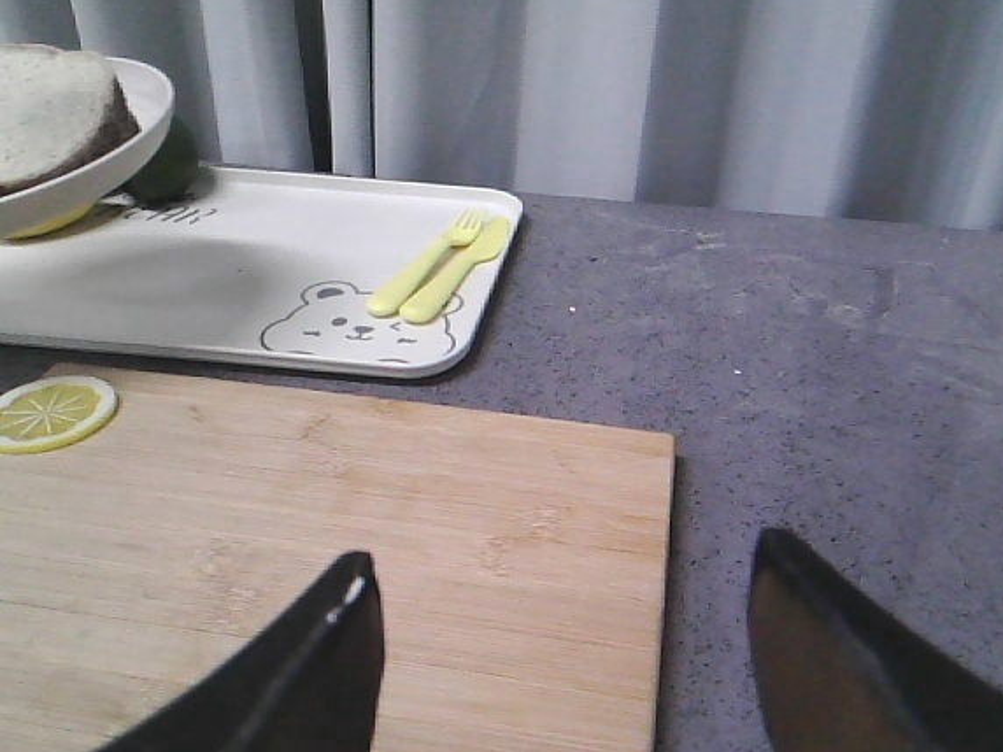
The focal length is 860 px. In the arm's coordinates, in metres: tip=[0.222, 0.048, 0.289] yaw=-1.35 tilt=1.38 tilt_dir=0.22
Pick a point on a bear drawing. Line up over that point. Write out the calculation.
Bear drawing: pixel (360, 319)
Where the gripper would land: below the picture
Offset right in the picture ≈ -0.126 m
Offset up in the picture ≈ 0.386 m
Picture right, in the arm's axes = (cos(yaw), sin(yaw)) = (cos(-1.35), sin(-1.35)) = (0.219, -0.976)
Picture up, in the arm's axes = (-sin(yaw), cos(yaw)) = (0.976, 0.219)
Move = offset right · picture right + offset up · picture up = -0.126 · (0.219, -0.976) + 0.386 · (0.976, 0.219) = (0.349, 0.208) m
Target = tip + move = (0.222, 0.048) + (0.349, 0.208) = (0.571, 0.256) m
Length of the move = √(0.349² + 0.208²) = 0.406 m
Lined up before the move (within 0.02 m)? 0.406 ≥ 0.02, so no
